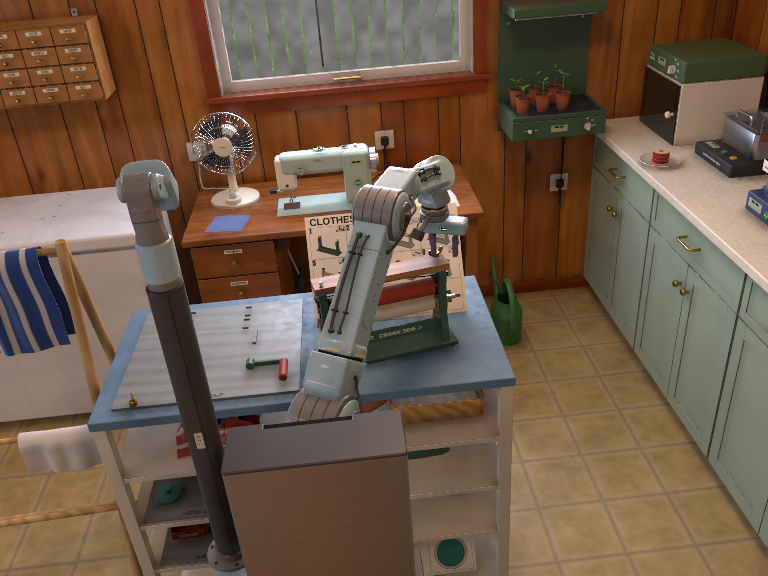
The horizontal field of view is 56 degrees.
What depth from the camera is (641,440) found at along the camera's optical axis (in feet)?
9.019

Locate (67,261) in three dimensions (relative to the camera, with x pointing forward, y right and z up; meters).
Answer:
(1.706, -0.751, 0.063)

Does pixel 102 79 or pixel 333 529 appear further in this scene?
pixel 102 79

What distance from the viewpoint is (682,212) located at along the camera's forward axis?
2.442 m

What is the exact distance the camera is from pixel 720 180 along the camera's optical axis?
8.498 feet

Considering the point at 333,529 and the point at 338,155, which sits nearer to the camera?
the point at 333,529

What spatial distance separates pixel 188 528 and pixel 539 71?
227.7cm

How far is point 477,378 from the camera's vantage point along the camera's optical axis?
68.16 inches

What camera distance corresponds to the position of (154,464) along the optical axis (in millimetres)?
1826

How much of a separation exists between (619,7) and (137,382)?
2511 mm

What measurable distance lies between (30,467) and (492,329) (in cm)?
145.8

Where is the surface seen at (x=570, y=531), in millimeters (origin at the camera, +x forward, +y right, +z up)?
(2404, 624, -814)

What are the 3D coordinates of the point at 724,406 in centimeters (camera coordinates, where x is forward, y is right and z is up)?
(235.3, 111.5, -38.8)

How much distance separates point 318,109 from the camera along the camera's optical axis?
3176 millimetres

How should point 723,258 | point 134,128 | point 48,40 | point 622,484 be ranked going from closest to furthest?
point 723,258
point 622,484
point 48,40
point 134,128

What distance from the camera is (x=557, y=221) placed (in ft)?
11.666

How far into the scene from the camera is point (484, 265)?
11.959 feet

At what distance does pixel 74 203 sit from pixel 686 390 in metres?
2.513

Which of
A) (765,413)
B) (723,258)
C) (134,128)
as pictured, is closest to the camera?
(765,413)

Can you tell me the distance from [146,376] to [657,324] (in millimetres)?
1958

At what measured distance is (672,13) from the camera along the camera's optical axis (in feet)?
10.173

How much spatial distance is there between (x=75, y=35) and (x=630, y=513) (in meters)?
2.699

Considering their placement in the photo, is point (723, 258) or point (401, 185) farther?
point (723, 258)
